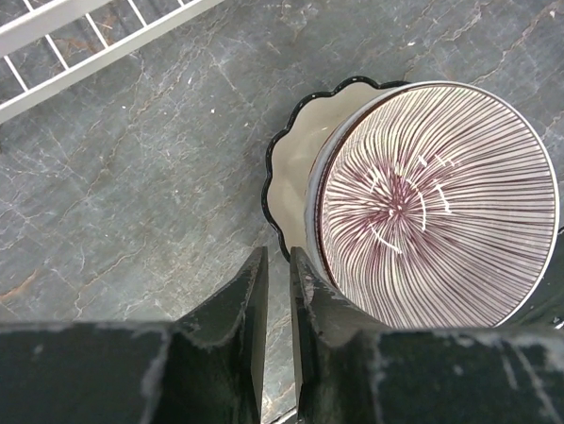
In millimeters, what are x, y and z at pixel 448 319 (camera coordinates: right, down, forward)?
(81, 53, 179)

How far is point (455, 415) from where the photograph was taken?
0.096ft

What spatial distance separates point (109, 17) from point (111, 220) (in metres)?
0.145

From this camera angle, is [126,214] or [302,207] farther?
[126,214]

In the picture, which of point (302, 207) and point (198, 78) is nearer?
point (302, 207)

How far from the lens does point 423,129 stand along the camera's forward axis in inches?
6.82

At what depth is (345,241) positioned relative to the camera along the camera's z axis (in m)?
0.186

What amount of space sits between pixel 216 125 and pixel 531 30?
0.262m

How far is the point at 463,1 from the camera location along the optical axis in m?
0.284

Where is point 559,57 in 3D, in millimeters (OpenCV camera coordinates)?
(225, -125, 292)

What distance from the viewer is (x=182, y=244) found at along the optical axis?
0.867 feet

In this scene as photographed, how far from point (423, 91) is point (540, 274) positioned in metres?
0.099

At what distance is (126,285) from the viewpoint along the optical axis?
261 mm

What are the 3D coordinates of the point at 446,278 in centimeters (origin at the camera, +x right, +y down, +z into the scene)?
(8.6, 3.4, 19.0)

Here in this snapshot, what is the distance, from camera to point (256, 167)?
0.269 metres

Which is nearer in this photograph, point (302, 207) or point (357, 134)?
point (357, 134)

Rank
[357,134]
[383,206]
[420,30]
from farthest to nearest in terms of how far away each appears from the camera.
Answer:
[420,30] > [383,206] > [357,134]

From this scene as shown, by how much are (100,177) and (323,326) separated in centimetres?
23.5

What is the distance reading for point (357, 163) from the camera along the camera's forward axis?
182 mm

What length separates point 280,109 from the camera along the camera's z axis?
10.66 inches

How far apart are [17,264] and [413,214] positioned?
10.37 inches

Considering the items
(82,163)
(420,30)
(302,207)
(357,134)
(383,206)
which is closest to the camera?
(357,134)

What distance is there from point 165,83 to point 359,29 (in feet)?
0.495
